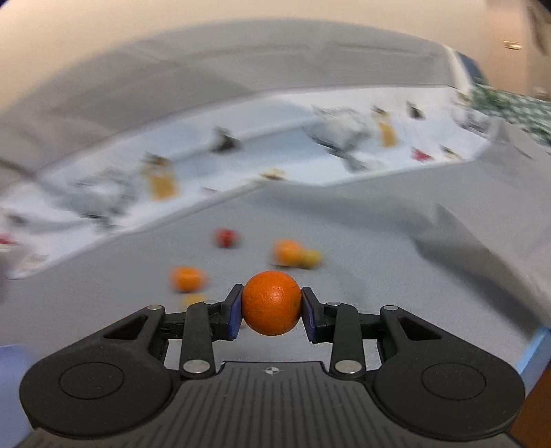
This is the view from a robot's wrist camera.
I want to know how far pixel (314, 242) is from the camera. Report lengths in centimeters. 39.3
I'd like to know the distance between pixel (199, 217) and pixel (173, 386). Report lengths in centimeters. 45.0
Need the farther of pixel (173, 386) and pixel (199, 217) from the camera. pixel (199, 217)
How far into the scene is pixel (366, 332), counting from the camera? Report lengths in centimeters. 8.8
whats closer to the camera pixel (321, 235) or pixel (179, 184) pixel (321, 235)
Depth estimate for pixel (229, 77), please. Report lengths in centimeters. 50.6
